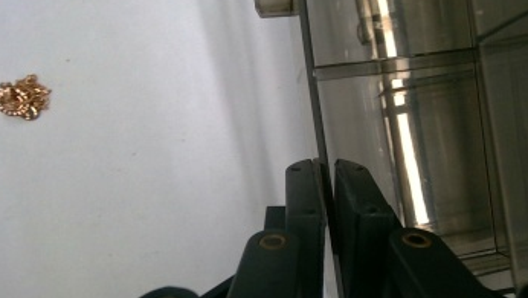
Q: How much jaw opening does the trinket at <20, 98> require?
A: 2.0 cm.
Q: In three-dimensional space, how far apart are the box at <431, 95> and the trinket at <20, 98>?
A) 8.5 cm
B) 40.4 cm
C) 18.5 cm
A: C)
